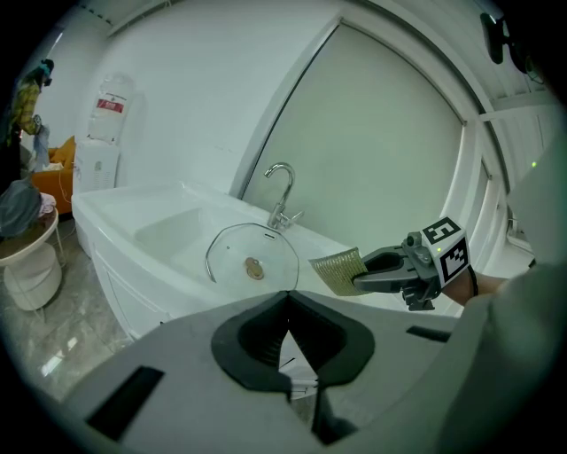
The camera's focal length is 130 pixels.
How far away does the spot at pixel column 229, row 275 sit from the point where this was shot? 411mm
Depth estimate for the spot at pixel column 311, row 234, please. 654mm
What is the depth value of the spot at pixel column 327, row 192? 746mm
79mm — is the spot at pixel column 385, row 276 closer than that to the camera? No
Is the spot at pixel column 207, row 313 nearer to the point the photo was taken from than the spot at pixel column 291, row 293? Yes
From this vantage point, how far off is the spot at pixel column 291, row 183? 529mm
Based on this photo, what's the distance between the spot at pixel column 311, row 234 and the spot at pixel column 229, row 275? 417mm
